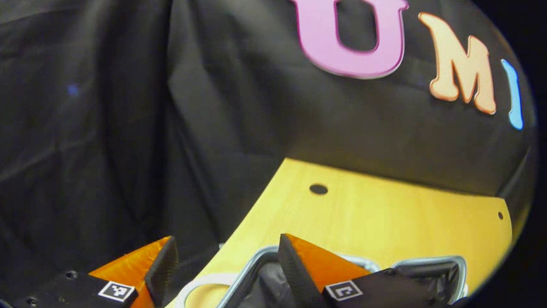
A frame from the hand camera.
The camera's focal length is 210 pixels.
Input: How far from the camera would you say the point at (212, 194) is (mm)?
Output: 845 millimetres
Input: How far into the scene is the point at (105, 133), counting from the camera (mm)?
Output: 474 millimetres
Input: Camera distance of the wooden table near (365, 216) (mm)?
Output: 404 millimetres
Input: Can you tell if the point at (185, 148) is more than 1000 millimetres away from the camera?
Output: nope
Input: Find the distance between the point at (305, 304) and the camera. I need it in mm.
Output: 72 millimetres
